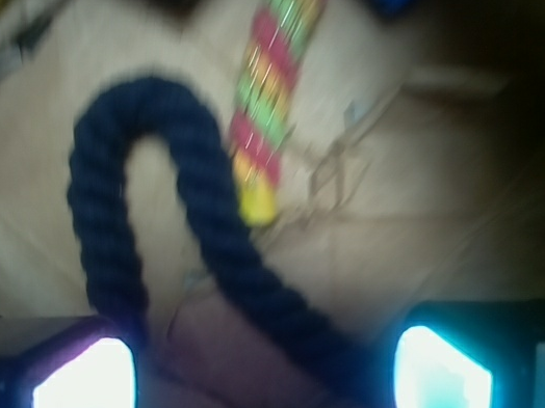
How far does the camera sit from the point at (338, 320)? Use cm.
11.5 centimetres

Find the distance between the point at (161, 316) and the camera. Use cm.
11.3 centimetres

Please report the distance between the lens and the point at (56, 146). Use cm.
11.0 centimetres

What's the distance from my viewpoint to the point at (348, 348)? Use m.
0.108 metres

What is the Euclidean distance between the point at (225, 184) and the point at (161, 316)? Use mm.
52 millimetres

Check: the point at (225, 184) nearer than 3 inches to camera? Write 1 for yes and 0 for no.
0

